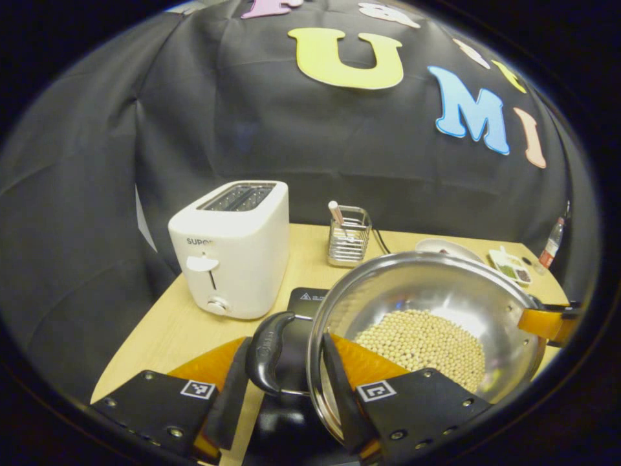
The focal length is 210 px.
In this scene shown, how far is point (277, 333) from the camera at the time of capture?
0.14 metres

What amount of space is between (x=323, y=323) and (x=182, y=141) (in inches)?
26.21

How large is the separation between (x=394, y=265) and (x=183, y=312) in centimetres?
34.4

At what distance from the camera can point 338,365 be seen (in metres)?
0.09

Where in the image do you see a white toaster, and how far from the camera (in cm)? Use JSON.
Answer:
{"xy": [231, 250], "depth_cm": 22.6}

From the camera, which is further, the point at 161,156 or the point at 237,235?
the point at 161,156

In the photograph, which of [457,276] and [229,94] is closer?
[457,276]

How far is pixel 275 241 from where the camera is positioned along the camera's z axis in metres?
0.31

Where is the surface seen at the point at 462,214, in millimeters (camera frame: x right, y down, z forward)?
(566, -80, 615)

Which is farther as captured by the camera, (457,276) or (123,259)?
(123,259)

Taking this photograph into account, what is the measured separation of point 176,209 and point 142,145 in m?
0.30

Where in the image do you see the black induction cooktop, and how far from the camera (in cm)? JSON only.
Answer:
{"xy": [309, 299], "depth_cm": 28.2}

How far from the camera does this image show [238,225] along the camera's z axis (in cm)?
22.5

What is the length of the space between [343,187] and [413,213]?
0.854 feet

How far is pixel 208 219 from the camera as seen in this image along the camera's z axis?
23.3cm

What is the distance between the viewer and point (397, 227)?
25.73 inches

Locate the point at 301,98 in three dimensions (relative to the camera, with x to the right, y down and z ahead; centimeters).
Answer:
(-1.3, -42.0, 45.8)

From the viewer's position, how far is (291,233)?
0.58m

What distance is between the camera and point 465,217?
24.35 inches
